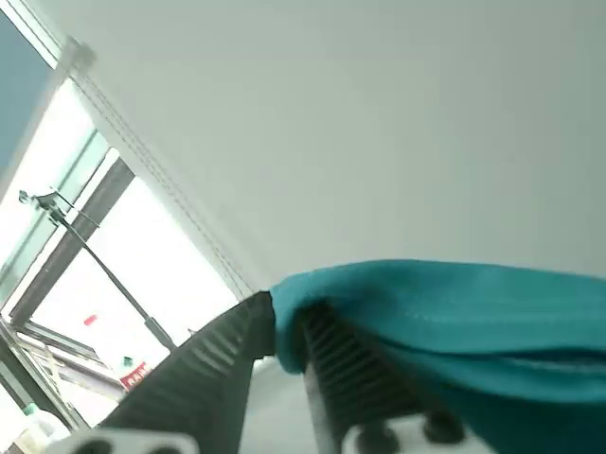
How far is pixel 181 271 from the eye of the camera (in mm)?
981

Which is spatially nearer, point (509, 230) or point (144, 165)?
point (509, 230)

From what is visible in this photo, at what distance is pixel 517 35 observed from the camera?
424 mm

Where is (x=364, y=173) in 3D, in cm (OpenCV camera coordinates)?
(7.4, -6.5, 50.5)

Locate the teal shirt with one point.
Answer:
[454,303]

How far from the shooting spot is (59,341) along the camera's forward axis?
1.131 metres

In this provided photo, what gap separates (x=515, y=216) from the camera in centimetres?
46.0

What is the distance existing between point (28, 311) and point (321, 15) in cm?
111.7

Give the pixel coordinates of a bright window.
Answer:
(77,246)

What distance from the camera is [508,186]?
46.2 centimetres

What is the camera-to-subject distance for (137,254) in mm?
1014

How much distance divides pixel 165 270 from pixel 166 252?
0.044m

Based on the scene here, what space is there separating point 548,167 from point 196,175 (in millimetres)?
416

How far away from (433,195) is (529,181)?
9.9cm

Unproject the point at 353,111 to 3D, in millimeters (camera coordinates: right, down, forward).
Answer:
(60, -134, 489)

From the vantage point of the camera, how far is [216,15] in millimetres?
505

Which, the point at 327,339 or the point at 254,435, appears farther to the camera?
the point at 254,435

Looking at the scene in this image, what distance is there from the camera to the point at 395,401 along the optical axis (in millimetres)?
85

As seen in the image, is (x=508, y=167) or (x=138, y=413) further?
(x=508, y=167)
